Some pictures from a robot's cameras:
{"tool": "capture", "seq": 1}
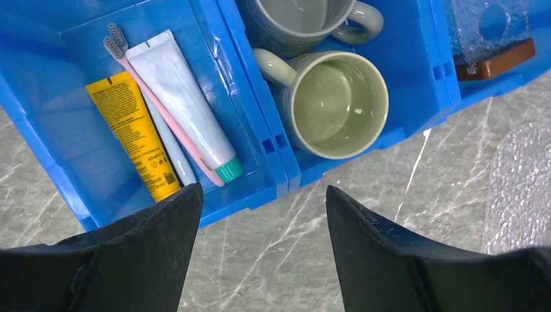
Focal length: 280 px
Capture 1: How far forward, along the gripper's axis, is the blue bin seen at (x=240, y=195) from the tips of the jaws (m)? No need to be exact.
~0.07 m.
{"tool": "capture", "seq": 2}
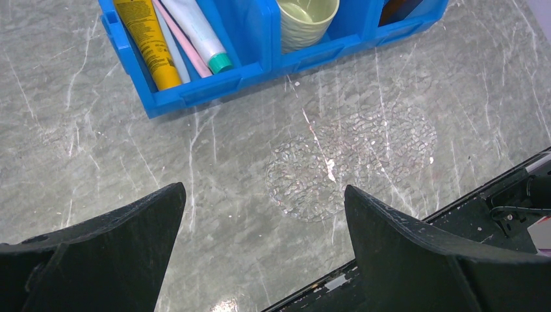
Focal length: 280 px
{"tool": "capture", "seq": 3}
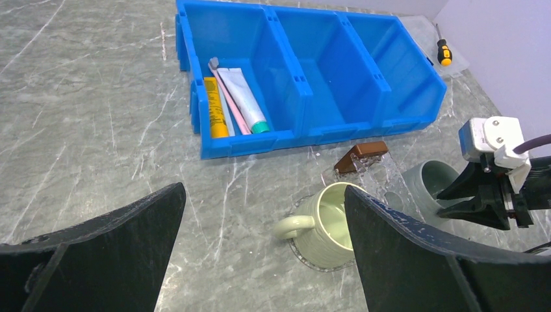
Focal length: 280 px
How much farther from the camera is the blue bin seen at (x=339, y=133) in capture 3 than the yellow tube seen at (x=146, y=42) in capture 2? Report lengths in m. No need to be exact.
0.14 m.
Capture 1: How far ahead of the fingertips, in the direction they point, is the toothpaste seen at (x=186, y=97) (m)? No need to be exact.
~0.14 m.
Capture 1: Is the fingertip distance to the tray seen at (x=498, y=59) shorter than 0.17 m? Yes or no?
No.
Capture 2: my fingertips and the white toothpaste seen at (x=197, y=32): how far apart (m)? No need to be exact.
~0.28 m.
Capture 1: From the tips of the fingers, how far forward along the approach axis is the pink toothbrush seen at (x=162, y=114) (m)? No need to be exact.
~0.13 m.
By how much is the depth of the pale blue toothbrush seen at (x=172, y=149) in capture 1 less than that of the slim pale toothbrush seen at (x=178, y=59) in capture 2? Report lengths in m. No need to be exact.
0.06 m.
